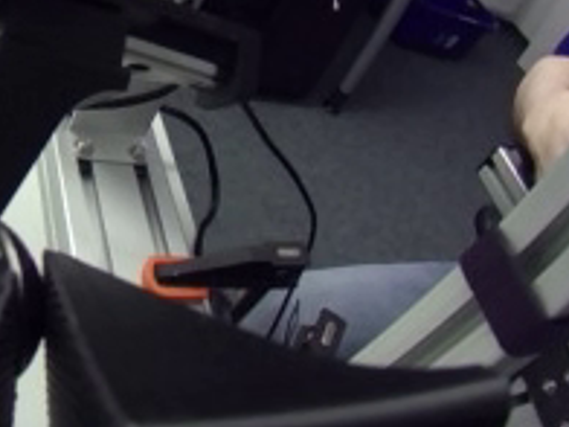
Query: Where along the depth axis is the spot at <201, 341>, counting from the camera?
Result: 6.7 centimetres
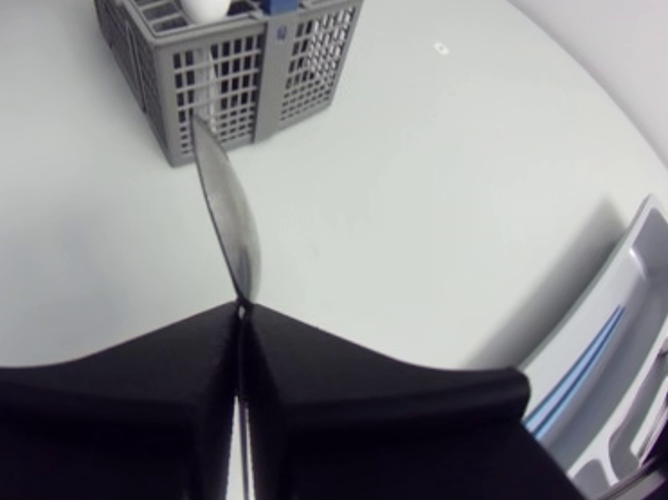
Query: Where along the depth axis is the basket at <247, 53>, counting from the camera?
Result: 20.8 centimetres
